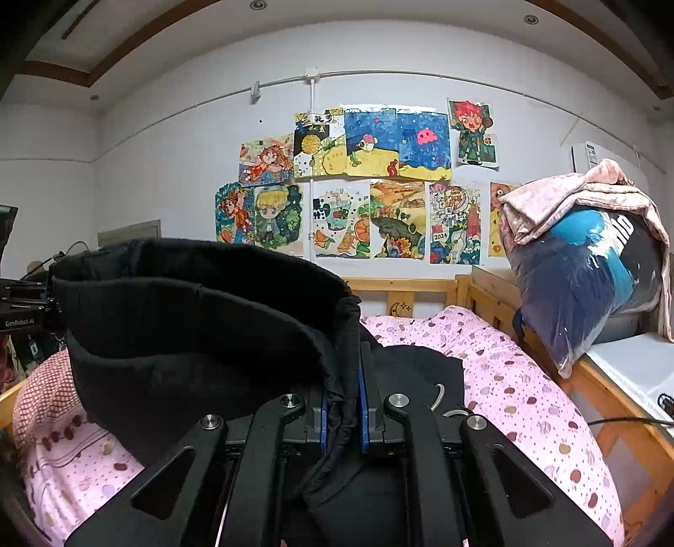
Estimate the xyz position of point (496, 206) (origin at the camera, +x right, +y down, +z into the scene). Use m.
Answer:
(0.702, -0.348, 0.990)

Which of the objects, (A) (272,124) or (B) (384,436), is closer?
(B) (384,436)

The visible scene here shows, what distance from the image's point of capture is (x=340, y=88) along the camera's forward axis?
0.988m

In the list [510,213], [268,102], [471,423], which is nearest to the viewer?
[471,423]

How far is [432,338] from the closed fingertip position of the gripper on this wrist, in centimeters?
46.4

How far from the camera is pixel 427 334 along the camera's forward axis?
21.85 inches

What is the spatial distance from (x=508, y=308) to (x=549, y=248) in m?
0.322

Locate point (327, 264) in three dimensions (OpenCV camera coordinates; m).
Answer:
(-0.061, -0.090, 1.182)

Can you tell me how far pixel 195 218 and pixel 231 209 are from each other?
0.251 meters

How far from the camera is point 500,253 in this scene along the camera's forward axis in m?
1.030

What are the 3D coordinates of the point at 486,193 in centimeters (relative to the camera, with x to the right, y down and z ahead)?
(65.3, -40.6, 98.6)

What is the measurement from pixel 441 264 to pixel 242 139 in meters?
1.150

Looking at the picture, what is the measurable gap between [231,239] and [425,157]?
3.319ft

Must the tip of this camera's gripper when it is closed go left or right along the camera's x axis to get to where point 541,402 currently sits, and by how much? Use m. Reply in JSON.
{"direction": "right", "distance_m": 0.275}

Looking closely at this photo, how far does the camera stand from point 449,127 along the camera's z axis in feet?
3.098

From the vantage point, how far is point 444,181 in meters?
1.014

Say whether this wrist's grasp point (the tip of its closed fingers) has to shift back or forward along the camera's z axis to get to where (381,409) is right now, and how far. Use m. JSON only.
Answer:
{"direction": "back", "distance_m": 0.055}

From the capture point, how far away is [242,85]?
3.420 ft

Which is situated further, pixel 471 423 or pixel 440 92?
pixel 440 92

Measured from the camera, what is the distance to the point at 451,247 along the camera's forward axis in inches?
42.13

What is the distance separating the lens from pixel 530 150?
2.882 feet

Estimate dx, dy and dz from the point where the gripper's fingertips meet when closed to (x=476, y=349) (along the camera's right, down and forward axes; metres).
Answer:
(0.270, 0.095, 0.333)

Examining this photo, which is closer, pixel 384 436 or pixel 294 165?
pixel 384 436

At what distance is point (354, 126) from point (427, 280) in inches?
30.15

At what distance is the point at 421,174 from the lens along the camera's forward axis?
3.362 ft

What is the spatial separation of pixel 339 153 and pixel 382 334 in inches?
33.92

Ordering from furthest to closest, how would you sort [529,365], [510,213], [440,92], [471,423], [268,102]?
[268,102], [440,92], [510,213], [529,365], [471,423]
